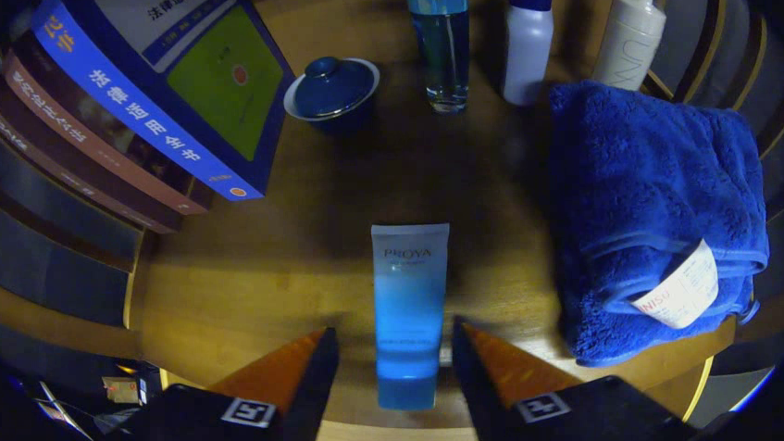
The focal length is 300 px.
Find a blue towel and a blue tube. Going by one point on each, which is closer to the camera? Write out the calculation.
Blue towel: at (640, 207), depth ~ 9.7 cm
Blue tube: at (409, 245), depth ~ 18.4 cm
Depths: 9.7 < 18.4
Answer: blue towel
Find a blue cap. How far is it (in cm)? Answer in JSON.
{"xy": [434, 4], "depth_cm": 12.8}
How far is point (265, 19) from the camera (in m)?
0.213
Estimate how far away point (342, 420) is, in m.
0.146
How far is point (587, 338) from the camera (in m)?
0.112
